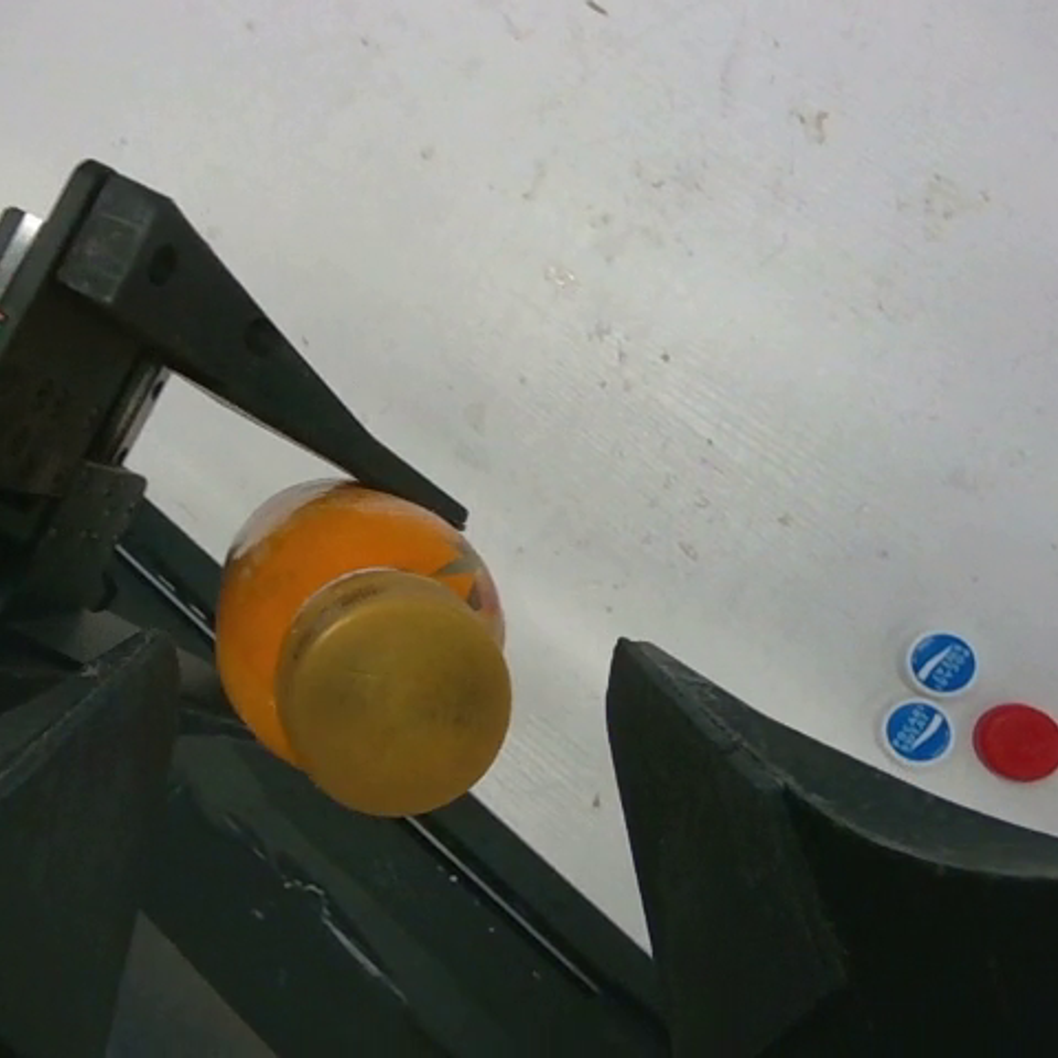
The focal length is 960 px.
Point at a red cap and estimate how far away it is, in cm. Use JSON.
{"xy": [1015, 732], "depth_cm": 39.6}
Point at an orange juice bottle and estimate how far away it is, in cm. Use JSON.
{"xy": [364, 677], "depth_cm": 15.7}
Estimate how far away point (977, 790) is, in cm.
40.4
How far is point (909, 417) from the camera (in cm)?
42.4
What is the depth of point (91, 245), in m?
0.161
